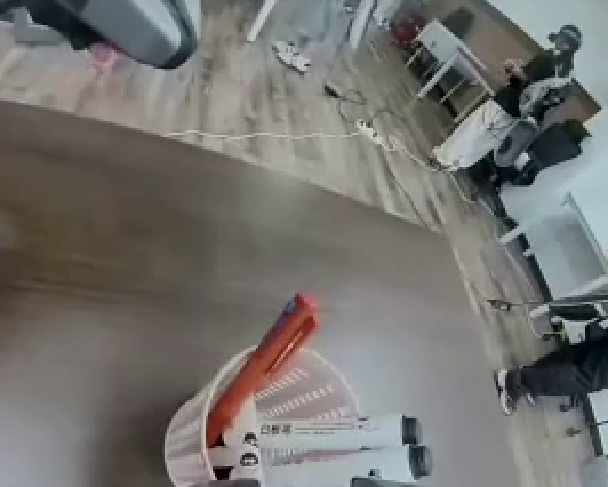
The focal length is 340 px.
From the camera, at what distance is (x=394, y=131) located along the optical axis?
2.775 meters

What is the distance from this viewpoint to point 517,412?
1.680 m

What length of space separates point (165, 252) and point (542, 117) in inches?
123.30

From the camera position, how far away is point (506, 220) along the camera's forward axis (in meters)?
3.147

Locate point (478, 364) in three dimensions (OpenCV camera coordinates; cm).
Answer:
(23.6, 15.6, 41.3)

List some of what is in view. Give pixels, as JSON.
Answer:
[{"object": "pinkish mesh pen holder", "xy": [195, 437]}]

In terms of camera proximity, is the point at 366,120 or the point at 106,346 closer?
the point at 106,346

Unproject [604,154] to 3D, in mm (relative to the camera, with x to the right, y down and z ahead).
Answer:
(2527, -868, 2423)

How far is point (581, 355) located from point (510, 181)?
1.973 m

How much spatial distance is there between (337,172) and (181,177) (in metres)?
1.678

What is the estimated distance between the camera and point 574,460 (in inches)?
69.09

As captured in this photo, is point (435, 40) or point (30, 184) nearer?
point (30, 184)

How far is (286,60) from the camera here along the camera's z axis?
2431 mm

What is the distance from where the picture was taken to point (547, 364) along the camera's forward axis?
157.0 cm

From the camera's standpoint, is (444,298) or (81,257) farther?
(444,298)

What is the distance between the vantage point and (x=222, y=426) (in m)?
0.149

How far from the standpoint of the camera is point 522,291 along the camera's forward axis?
2.549 m

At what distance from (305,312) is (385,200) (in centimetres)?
200.4
